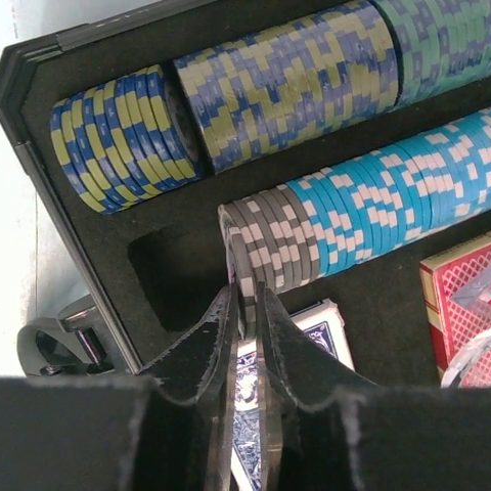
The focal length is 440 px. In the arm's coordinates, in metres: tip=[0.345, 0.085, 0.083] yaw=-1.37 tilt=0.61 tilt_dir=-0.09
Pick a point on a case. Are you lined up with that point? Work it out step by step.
Case: at (58, 195)
Going straight down, the gripper lands at: (228, 257)
Error right in the picture ≈ -0.060 m
Error up in the picture ≈ 0.033 m
Picture right, in the arm's axes = (cos(yaw), sin(yaw)) = (cos(-1.37), sin(-1.37)) = (0.199, -0.980)
Picture up, in the arm's axes = (-sin(yaw), cos(yaw)) = (0.980, 0.199)
Move = error right × picture right + error up × picture up = -0.060 × (0.199, -0.980) + 0.033 × (0.980, 0.199) = (0.020, 0.065) m
Target = tip + move = (0.345, 0.085) + (0.020, 0.065) = (0.365, 0.150) m
Distance to move = √(0.020² + 0.065²) = 0.068 m
Lined up (within 0.02 m)? 0.068 ≥ 0.02, so no
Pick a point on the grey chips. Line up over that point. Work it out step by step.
Grey chips: at (274, 239)
Going straight down, the gripper lands at: (228, 257)
Error right in the picture ≈ 0.011 m
Error up in the picture ≈ 0.017 m
Picture right, in the arm's axes = (cos(yaw), sin(yaw)) = (cos(-1.37), sin(-1.37)) = (0.199, -0.980)
Picture up, in the arm's axes = (-sin(yaw), cos(yaw)) = (0.980, 0.199)
Move = error right × picture right + error up × picture up = 0.011 × (0.199, -0.980) + 0.017 × (0.980, 0.199) = (0.019, -0.007) m
Target = tip + move = (0.345, 0.085) + (0.019, -0.007) = (0.364, 0.078) m
Distance to move = √(0.019² + (-0.007)²) = 0.02025 m
Lined up before moving (within 0.02 m)? 0.02025 ≥ 0.02, so no
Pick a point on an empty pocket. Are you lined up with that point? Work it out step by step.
Empty pocket: at (167, 276)
Going straight down, the gripper lands at: (228, 257)
Error right in the picture ≈ -0.026 m
Error up in the picture ≈ -0.003 m
Picture right, in the arm's axes = (cos(yaw), sin(yaw)) = (cos(-1.37), sin(-1.37)) = (0.199, -0.980)
Picture up, in the arm's axes = (-sin(yaw), cos(yaw)) = (0.980, 0.199)
Move = error right × picture right + error up × picture up = -0.026 × (0.199, -0.980) + (-0.003) × (0.980, 0.199) = (-0.008, 0.025) m
Target = tip + move = (0.345, 0.085) + (-0.008, 0.025) = (0.337, 0.110) m
Distance to move = √((-0.008)² + 0.025²) = 0.026 m
Lined up (within 0.02 m)? 0.026 ≥ 0.02, so no
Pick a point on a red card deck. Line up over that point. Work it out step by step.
Red card deck: at (452, 297)
Going straight down, the gripper lands at: (228, 257)
Error right in the picture ≈ 0.090 m
Error up in the picture ≈ -0.014 m
Picture right, in the arm's axes = (cos(yaw), sin(yaw)) = (cos(-1.37), sin(-1.37)) = (0.199, -0.980)
Picture up, in the arm's axes = (-sin(yaw), cos(yaw)) = (0.980, 0.199)
Move = error right × picture right + error up × picture up = 0.090 × (0.199, -0.980) + (-0.014) × (0.980, 0.199) = (0.004, -0.091) m
Target = tip + move = (0.345, 0.085) + (0.004, -0.091) = (0.349, -0.006) m
Distance to move = √(0.004² + (-0.091)²) = 0.091 m
Lined up before moving (within 0.02 m)? 0.091 ≥ 0.02, so no
